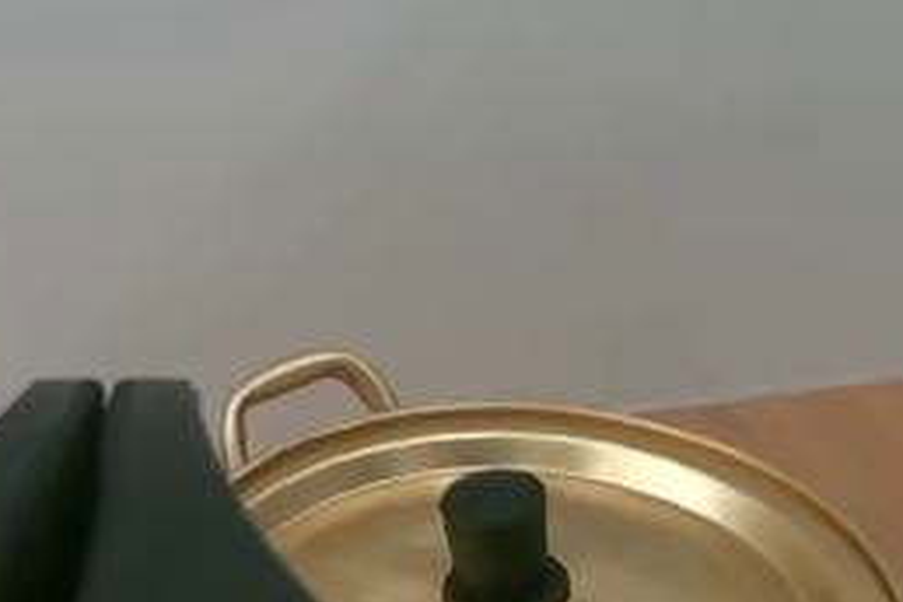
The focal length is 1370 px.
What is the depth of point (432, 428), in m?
0.373
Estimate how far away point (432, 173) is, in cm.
48.5
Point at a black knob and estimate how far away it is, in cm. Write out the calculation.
Location: (505, 579)
Edge pixels: (449, 547), (547, 547)
Size in pixels = 547 - 449 = 98 px
Physical size: about 2.1 cm
Distance from the camera = focal length * physical size / size in pixels = 1370 * 2.1 / 98 = 29.4 cm
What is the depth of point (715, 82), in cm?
48.2
